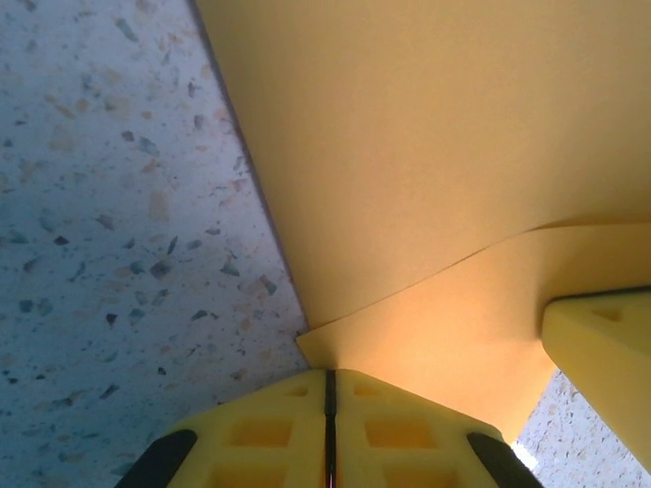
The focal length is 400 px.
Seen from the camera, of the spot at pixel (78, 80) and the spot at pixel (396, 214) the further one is the spot at pixel (396, 214).
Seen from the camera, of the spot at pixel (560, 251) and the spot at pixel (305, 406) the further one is the spot at pixel (560, 251).
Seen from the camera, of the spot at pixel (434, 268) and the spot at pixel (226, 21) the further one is the spot at pixel (434, 268).
